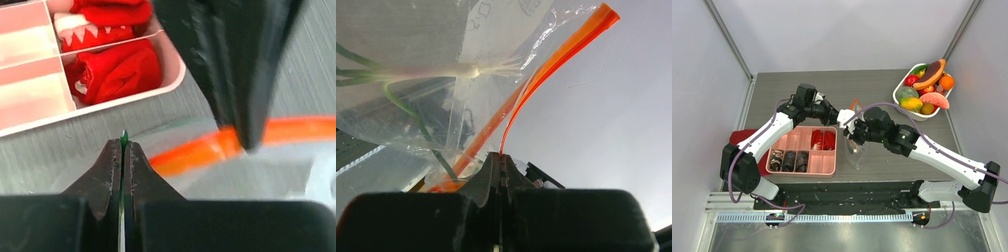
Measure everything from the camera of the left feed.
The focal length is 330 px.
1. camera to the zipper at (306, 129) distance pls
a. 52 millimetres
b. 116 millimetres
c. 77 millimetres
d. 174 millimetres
d
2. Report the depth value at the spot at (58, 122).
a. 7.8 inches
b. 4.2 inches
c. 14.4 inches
c
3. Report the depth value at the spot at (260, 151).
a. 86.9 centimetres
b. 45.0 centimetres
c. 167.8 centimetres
b
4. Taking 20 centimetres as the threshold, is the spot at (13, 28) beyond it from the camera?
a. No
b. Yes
b
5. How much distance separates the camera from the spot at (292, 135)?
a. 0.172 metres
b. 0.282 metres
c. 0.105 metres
a
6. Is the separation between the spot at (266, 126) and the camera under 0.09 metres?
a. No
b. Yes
a
